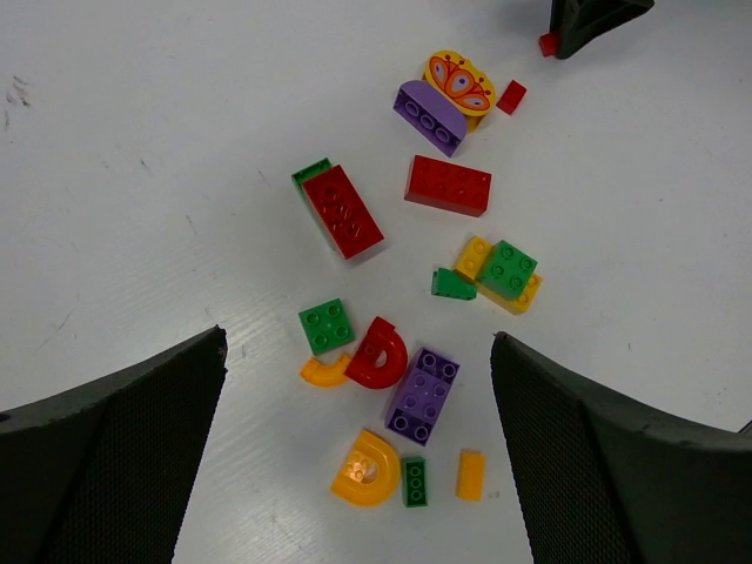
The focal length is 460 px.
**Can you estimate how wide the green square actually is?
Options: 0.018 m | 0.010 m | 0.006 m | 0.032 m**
0.032 m

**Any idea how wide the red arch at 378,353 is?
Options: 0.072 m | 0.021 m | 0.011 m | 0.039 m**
0.039 m

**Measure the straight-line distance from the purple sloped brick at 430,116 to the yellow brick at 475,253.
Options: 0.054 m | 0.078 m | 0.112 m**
0.112 m

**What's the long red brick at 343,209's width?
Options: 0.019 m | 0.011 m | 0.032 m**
0.032 m

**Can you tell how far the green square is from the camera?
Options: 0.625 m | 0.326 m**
0.326 m

